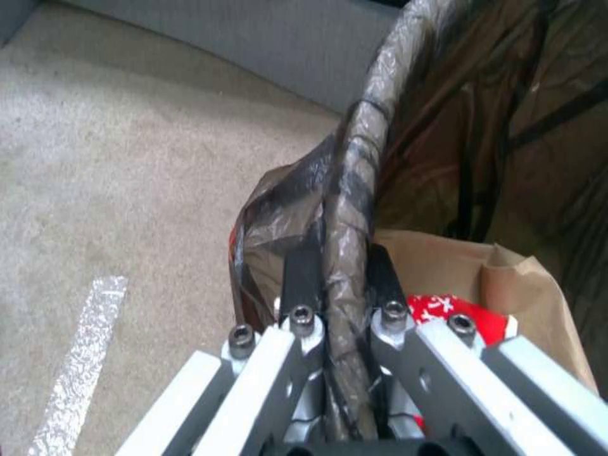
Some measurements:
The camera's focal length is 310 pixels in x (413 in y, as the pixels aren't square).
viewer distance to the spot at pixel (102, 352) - 408 mm
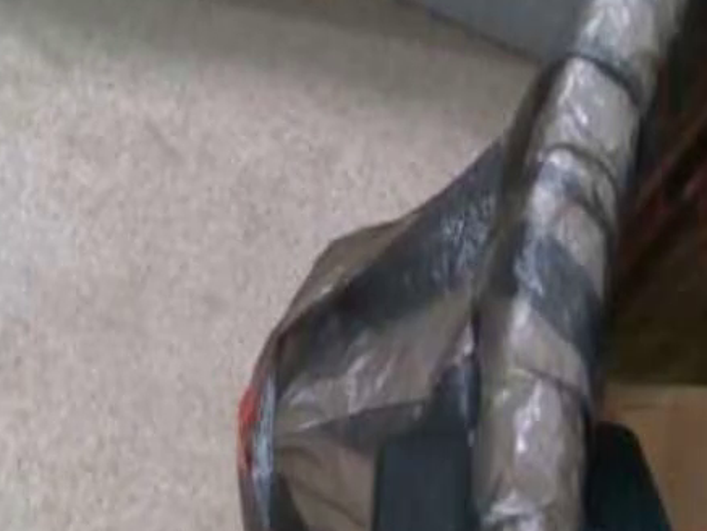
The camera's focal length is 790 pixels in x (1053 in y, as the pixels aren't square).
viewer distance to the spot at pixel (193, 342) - 509 mm
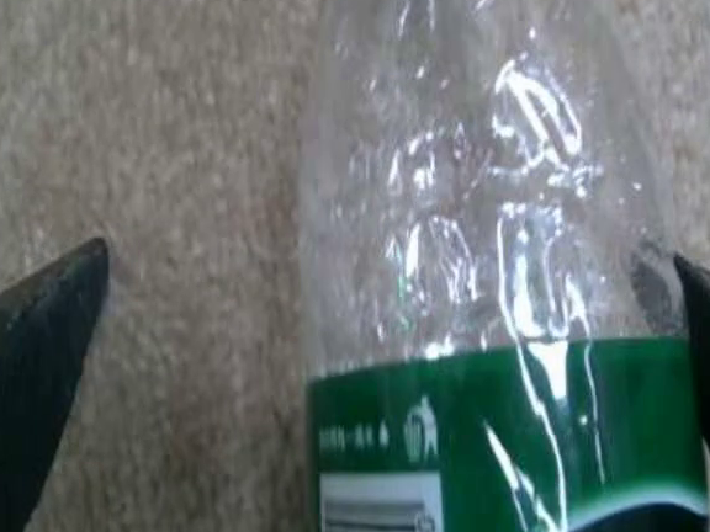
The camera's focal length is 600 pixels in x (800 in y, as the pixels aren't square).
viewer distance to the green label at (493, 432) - 85 mm
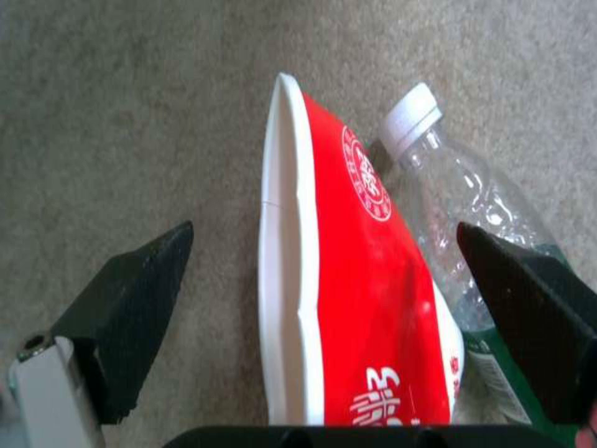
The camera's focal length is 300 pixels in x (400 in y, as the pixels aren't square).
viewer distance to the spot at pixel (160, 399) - 162 mm
